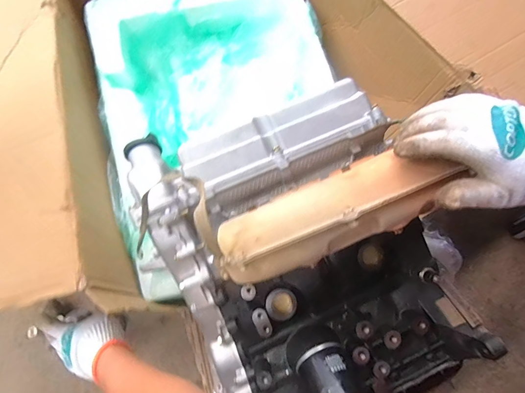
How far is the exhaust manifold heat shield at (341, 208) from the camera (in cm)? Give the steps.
Endpoints: (222, 268), (466, 167)
True size: about 31.1 cm
Size in pixels = sqrt((466 - 222)^2 + (268 - 167)^2) = 264 px
Focal length: about 320 px
Distance = focal length * true size / size in pixels = 320 * 31.1 / 264 = 37.7 cm
